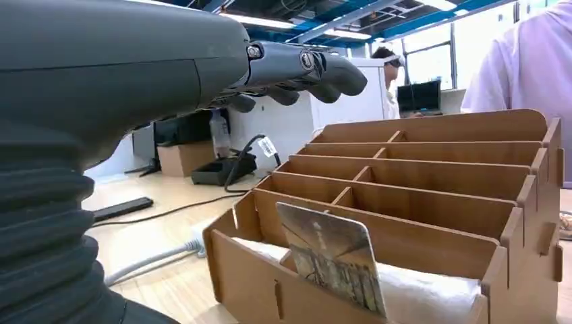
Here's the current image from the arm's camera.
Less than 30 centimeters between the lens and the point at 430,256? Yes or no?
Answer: Yes
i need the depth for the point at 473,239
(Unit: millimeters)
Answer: Around 125 millimeters
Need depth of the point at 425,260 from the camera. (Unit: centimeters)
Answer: Around 14.4 centimeters
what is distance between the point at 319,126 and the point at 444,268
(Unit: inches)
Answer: Around 15.5 inches
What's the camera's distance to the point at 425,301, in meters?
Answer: Around 0.120 meters
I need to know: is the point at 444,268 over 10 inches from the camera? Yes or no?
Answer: No
